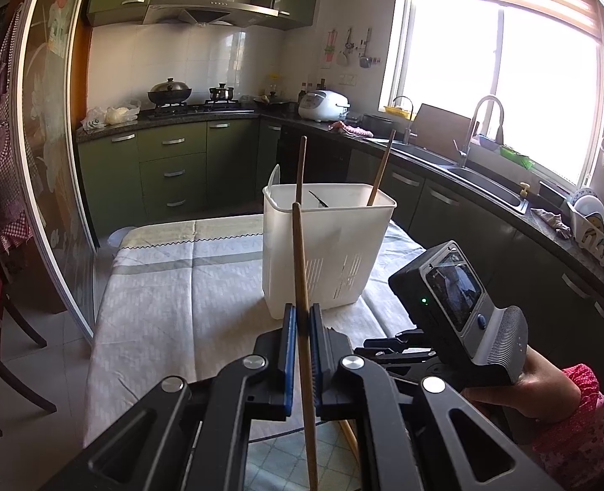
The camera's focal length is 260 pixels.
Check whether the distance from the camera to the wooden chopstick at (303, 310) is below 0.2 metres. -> yes
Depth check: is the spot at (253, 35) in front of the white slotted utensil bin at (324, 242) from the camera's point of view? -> no
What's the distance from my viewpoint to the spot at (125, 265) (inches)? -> Its depth is about 14.1 inches.
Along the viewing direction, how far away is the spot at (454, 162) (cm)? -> The depth is 115.0 centimetres.
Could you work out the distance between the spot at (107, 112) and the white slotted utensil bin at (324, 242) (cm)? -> Best guess: 179.5 centimetres.
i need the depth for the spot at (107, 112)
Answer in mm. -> 1171 millimetres.
